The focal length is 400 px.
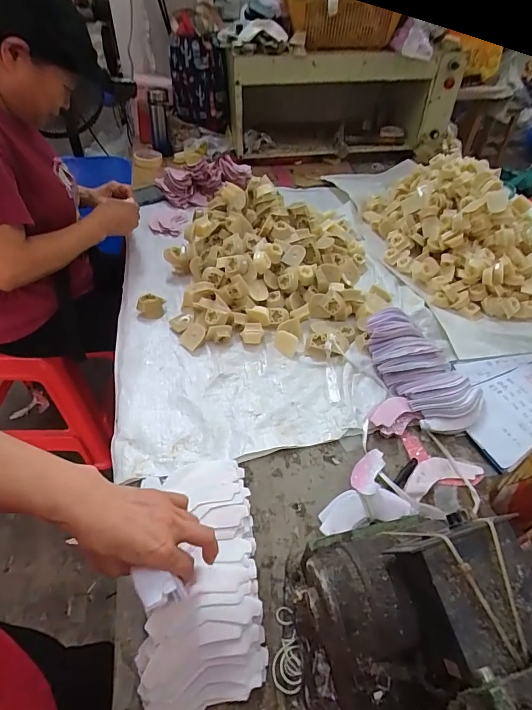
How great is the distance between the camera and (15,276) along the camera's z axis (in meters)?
0.719

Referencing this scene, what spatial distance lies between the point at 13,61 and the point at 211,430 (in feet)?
2.253

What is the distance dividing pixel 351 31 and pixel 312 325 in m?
1.115

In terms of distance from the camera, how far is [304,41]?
126.8cm

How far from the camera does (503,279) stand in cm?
86.0

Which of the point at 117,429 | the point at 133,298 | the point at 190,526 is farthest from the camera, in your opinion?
the point at 133,298

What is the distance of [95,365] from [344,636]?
1.086 metres

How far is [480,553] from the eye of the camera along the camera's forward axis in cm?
30.3

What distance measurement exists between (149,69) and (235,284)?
1128mm

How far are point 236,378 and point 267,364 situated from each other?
0.220 ft

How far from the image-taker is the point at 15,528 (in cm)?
116.5

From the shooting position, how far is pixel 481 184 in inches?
36.42

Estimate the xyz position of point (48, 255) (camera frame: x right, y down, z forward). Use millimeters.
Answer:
(-422, -193, 770)

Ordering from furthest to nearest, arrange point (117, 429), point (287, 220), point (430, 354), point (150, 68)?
point (150, 68) → point (287, 220) → point (430, 354) → point (117, 429)

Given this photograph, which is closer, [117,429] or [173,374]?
[117,429]

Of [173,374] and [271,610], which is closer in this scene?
[271,610]

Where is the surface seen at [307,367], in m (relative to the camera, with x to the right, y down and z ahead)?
(0.077, 0.023, 0.730)

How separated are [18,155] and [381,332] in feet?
2.335

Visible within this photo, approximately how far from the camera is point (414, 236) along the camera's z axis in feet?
3.290

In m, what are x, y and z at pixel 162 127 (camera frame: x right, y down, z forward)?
(-0.368, -0.804, 1.405)

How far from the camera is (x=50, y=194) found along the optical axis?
0.773 metres

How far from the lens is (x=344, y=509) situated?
20.63 inches

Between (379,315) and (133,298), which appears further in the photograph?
(133,298)
